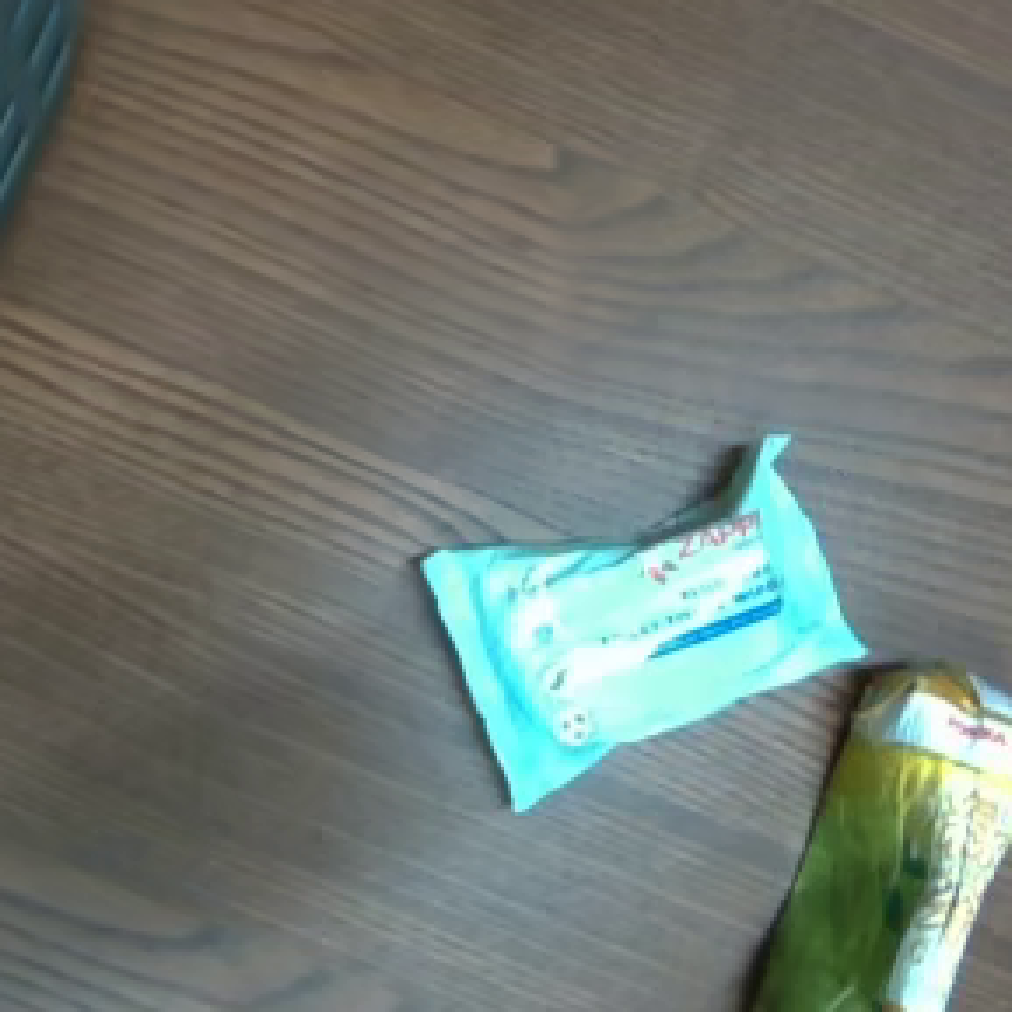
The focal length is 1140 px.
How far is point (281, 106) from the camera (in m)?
0.379
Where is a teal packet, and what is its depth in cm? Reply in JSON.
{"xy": [618, 639], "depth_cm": 35.1}
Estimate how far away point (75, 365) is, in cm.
36.9
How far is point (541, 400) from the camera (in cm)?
38.2
